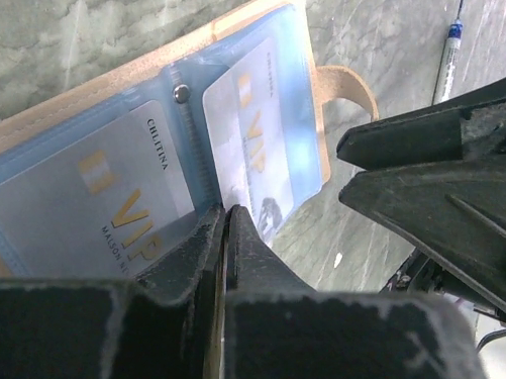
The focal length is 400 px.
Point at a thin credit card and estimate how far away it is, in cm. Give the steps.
Position in the image: (104, 206)
Endpoints: (18, 257), (180, 166)
Size in pixels = sqrt((180 - 18)^2 + (257 - 166)^2) = 186 px
Actual size ≈ 5.4 cm
Distance = focal length * actual size / size in pixels = 400 * 5.4 / 186 = 11.6 cm
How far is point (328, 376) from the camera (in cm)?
3.0
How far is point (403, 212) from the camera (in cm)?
14.1
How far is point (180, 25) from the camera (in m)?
0.134
